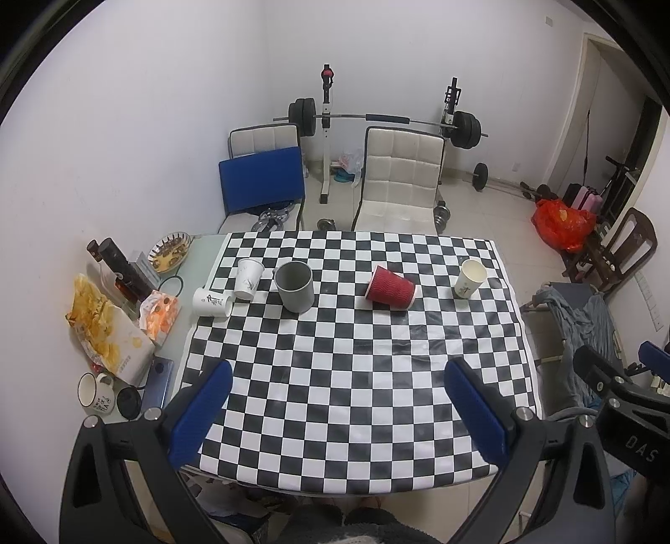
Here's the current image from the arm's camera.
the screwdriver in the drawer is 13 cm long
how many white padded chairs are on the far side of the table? two
How far is the small white cup at [248, 272] from me, looking through this camera? Measure in cm. 63.9
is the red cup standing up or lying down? the red cup is lying on its side.
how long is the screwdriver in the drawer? 13 cm
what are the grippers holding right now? nothing, they're empty
